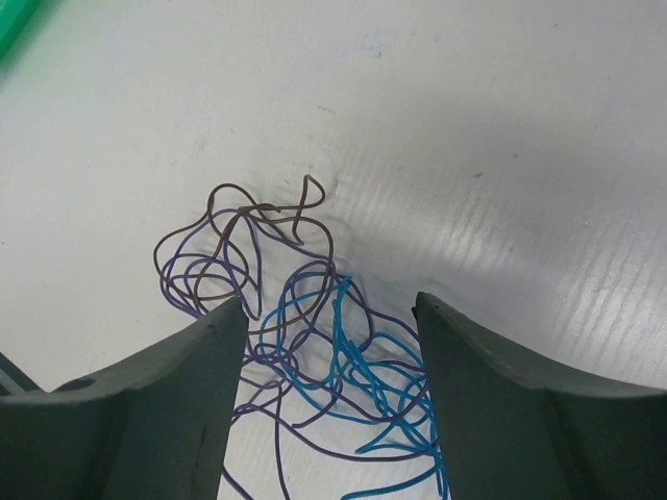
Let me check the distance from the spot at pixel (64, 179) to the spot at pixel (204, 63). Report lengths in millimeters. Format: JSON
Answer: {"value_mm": 150}
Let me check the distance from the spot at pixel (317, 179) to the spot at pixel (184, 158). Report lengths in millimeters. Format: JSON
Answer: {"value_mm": 95}
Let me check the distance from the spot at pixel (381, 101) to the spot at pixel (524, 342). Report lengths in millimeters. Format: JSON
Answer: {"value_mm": 129}
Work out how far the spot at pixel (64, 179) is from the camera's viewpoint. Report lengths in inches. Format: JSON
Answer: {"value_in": 11.9}
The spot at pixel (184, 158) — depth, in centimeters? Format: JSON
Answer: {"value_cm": 25.2}
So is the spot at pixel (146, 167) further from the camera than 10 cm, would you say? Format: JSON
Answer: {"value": true}
